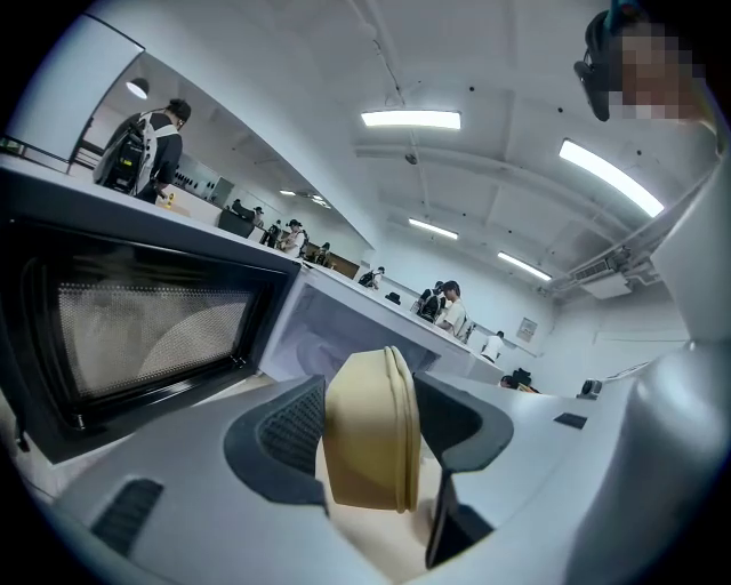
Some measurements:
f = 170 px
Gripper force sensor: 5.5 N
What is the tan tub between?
The tan tub is between the two dark jaws of the gripper.
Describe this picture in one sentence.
A gripper holds a tan paper-like tub in front of an open microwave, in a white room with long ceiling lights and several people in the background.
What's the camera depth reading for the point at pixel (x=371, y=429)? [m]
0.08 m
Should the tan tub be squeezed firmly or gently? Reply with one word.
Gently
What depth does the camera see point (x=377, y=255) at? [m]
5.27 m
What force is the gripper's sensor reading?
The gripper's force sensor reads 5.5 N.
